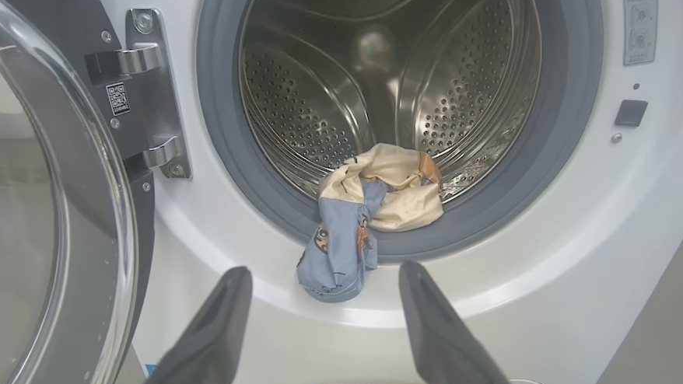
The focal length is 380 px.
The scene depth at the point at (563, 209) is 0.37 meters.
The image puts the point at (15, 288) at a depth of 0.21 meters.
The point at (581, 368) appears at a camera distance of 0.45 meters.
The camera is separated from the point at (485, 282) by 0.41 meters.
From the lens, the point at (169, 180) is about 0.37 meters away.
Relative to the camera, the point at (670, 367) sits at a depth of 0.64 meters.
